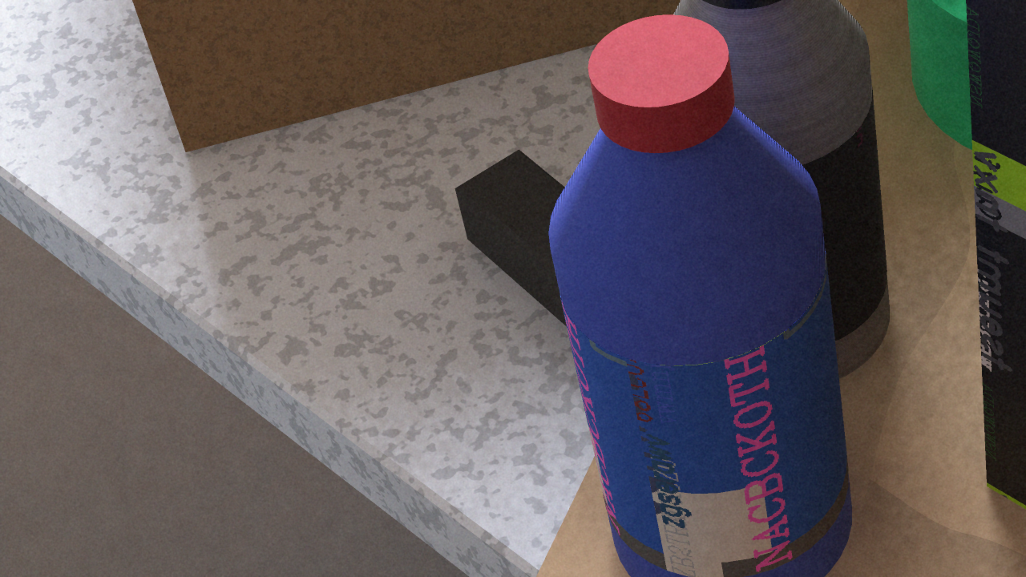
How far back from the lens is the bottle at (700,320)? In mm, please. Number only.
529

How far back from the lens is the spot at pixel (842,141)? In mm, please. Number only.
598

How far back from the lens is the spot at pixel (830,132)? In mm, please. Number only.
593

How far back from the lens is the spot at pixel (251,70)? In mm, please. Number only.
746

How far back from the lens is the spot at pixel (340,453)? In mm, please. Number only.
683

How far back from the lens is the spot at pixel (1008,251)? In mm, please. Number only.
549

The spot at pixel (433,62) closer than 1000 millimeters to the lens?
Yes

What's the distance from my viewpoint to the spot at pixel (288,266)? In mm, please. Number only.
719

